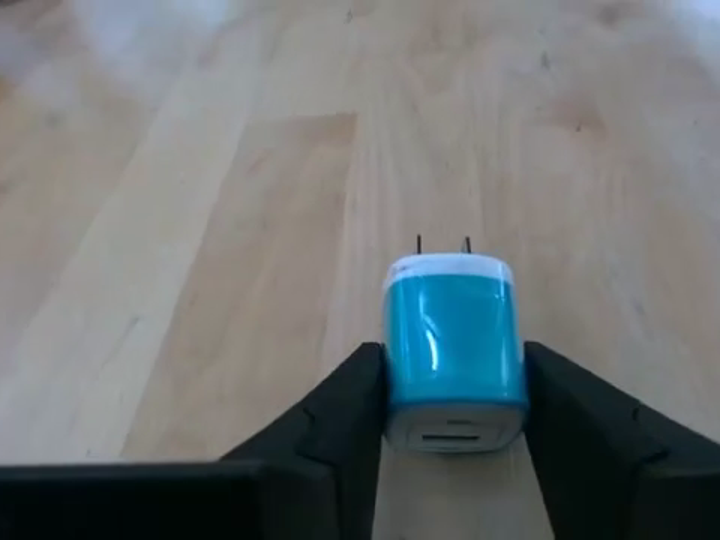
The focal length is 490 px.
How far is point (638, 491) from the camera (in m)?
0.059
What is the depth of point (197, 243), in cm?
16.2
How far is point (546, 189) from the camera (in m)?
0.159
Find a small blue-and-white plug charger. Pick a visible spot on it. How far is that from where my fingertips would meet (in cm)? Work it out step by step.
Where the fingertips would meet: pixel (448, 360), depth: about 11.0 cm
Small blue-and-white plug charger: pixel (455, 338), depth: about 9.5 cm
Ahead = object depth - fingertip depth = 9.5 - 11.0 = -1.5 cm
Right of the fingertips: about 0.0 cm
Down from the fingertips: about -0.7 cm
Total distance = sqrt(ahead^2 + right^2 + down^2) = sqrt((-1.5)^2 + 0.0^2 + (-0.7)^2) = 1.7 cm
